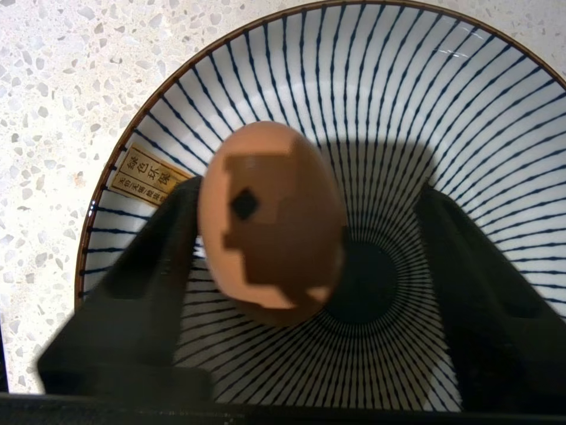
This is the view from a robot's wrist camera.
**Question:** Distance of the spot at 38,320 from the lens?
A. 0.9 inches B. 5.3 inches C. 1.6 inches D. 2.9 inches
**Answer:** B

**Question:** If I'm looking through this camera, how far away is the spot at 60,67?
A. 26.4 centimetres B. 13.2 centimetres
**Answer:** B

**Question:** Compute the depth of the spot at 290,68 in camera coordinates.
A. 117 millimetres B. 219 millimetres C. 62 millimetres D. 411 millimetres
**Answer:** A

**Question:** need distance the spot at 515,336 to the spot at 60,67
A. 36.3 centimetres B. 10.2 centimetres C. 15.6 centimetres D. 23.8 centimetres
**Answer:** C

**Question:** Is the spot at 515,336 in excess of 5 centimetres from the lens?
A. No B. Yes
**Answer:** B

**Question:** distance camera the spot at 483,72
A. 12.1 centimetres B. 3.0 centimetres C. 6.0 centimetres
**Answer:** A

